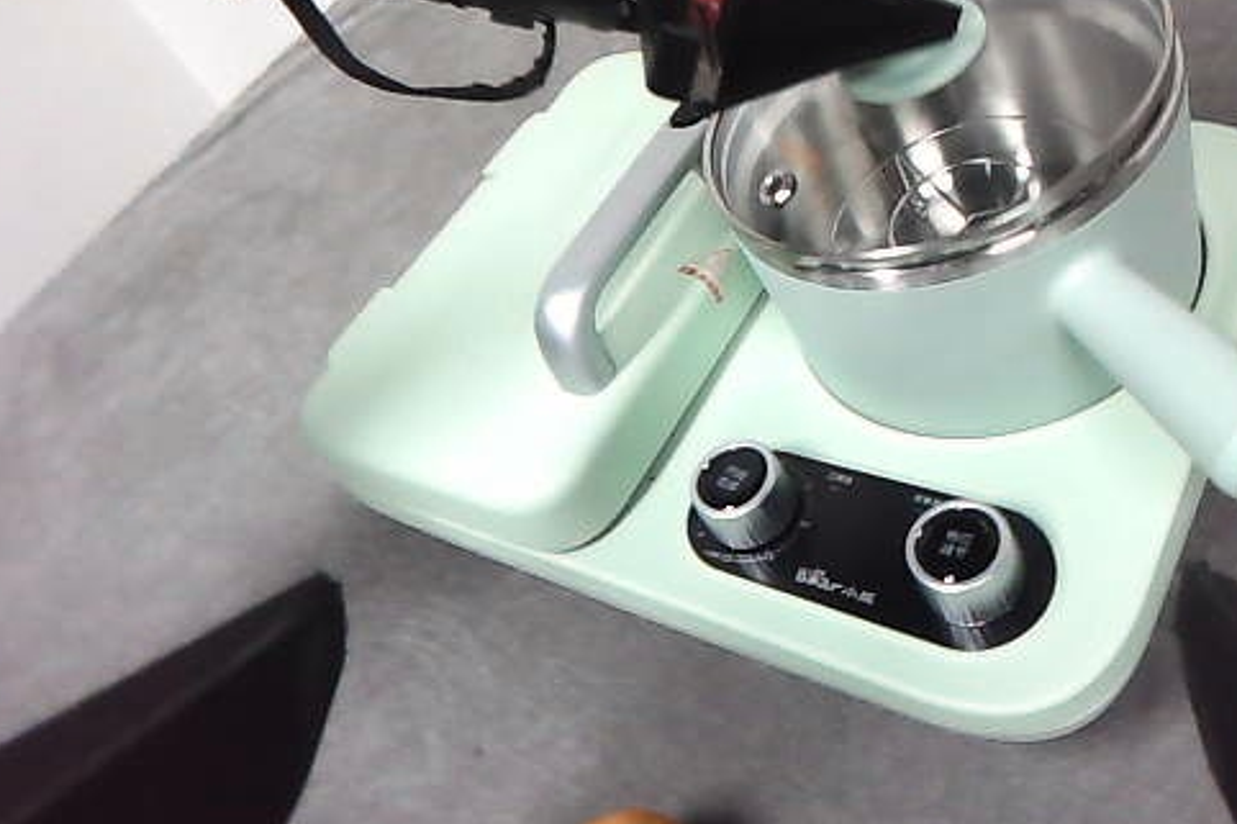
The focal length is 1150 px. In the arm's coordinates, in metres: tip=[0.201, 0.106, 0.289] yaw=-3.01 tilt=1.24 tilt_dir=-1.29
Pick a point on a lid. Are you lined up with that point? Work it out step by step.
Lid: pixel (845, 191)
Where the gripper would land, going straight down: below the picture
Offset right in the picture ≈ -0.023 m
Offset up in the picture ≈ 0.254 m
Picture right, in the arm's axes = (cos(yaw), sin(yaw)) = (cos(-3.01), sin(-3.01)) = (-0.991, -0.131)
Picture up, in the arm's axes = (-sin(yaw), cos(yaw)) = (0.131, -0.991)
Move = offset right · picture right + offset up · picture up = -0.023 · (-0.991, -0.131) + 0.254 · (0.131, -0.991) = (0.056, -0.249) m
Goal = tip + move = (0.201, 0.106) + (0.056, -0.249) = (0.257, -0.143) m
Length of the move = √(0.056² + (-0.249)²) = 0.255 m
Lined up (within 0.02 m)? 0.255 ≥ 0.02, so no
